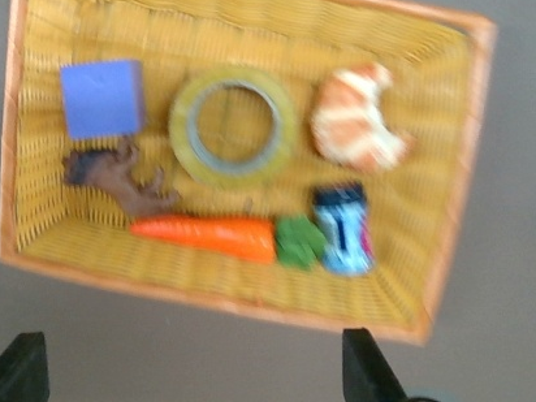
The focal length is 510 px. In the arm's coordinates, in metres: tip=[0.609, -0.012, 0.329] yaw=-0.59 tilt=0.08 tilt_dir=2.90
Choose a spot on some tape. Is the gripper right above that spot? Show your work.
Tape: pixel (207, 168)
Where the gripper would land: (238, 174)
Offset right in the image: about -0.028 m
Offset up in the image: about 0.005 m
Image right, in the arm's axes = (cos(yaw), sin(yaw)) = (cos(-0.59), sin(-0.59)) = (0.831, -0.556)
Image up, in the arm's axes = (-sin(yaw), cos(yaw)) = (0.556, 0.831)
Move = offset right * image right + offset up * image up = -0.028 * (0.831, -0.556) + 0.005 * (0.556, 0.831) = (-0.020, 0.020) m
New position = tip + move = (0.609, -0.012) + (-0.020, 0.020) = (0.589, 0.008) m
Length of the move = sqrt((-0.020)^2 + 0.020^2) = 0.028 m
Lined up (within 0.02 m)? 0.028 >= 0.02, so no
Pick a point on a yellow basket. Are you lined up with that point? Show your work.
Yellow basket: pixel (89, 3)
Where the gripper would land: (238, 174)
Offset right in the image: about -0.132 m
Offset up in the image: about 0.154 m
Image right, in the arm's axes = (cos(yaw), sin(yaw)) = (cos(-0.59), sin(-0.59)) = (0.831, -0.556)
Image up, in the arm's axes = (-sin(yaw), cos(yaw)) = (0.556, 0.831)
Move = offset right * image right + offset up * image up = -0.132 * (0.831, -0.556) + 0.154 * (0.556, 0.831) = (-0.024, 0.201) m
New position = tip + move = (0.609, -0.012) + (-0.024, 0.201) = (0.585, 0.189) m
Length of the move = sqrt((-0.024)^2 + 0.201^2) = 0.202 m
Lined up (within 0.02 m)? 0.202 >= 0.02, so no
